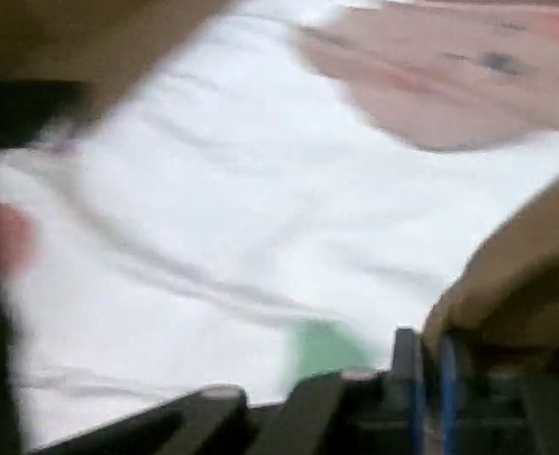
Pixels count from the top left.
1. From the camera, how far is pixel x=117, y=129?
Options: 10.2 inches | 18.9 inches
18.9 inches
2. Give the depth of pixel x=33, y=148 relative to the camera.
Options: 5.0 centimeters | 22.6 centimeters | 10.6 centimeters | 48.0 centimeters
48.0 centimeters
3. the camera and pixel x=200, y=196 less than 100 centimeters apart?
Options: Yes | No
Yes
